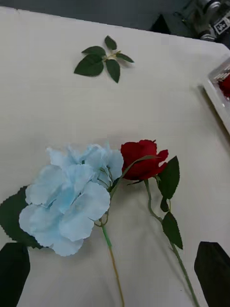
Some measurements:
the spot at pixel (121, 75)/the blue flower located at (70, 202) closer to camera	the blue flower located at (70, 202)
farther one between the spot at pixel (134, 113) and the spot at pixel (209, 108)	the spot at pixel (209, 108)
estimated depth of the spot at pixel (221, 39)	1824 mm
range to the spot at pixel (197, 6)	1695 mm
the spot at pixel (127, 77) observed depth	440 mm
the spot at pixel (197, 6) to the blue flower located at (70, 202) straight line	2177 mm
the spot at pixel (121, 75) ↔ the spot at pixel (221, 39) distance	1960 mm
